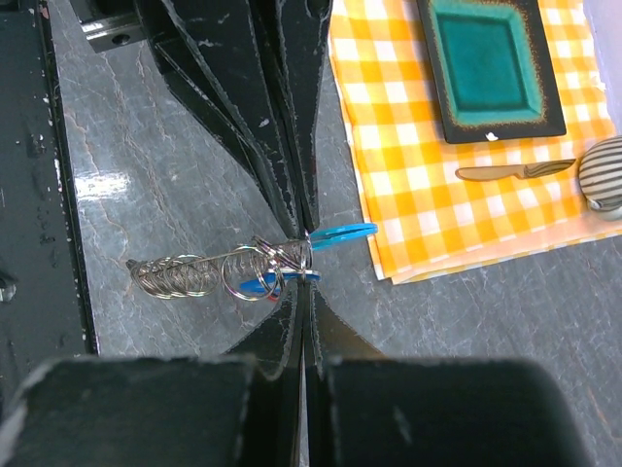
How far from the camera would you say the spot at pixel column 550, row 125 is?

48.6 centimetres

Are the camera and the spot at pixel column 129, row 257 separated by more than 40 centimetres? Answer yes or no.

No

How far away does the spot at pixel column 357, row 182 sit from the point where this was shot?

39.1 centimetres

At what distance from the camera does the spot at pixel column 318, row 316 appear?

10.4 centimetres

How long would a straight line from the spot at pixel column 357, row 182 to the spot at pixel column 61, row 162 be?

26.3 centimetres

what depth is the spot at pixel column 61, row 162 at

30.0 centimetres

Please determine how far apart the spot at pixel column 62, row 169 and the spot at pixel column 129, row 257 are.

8.6 centimetres

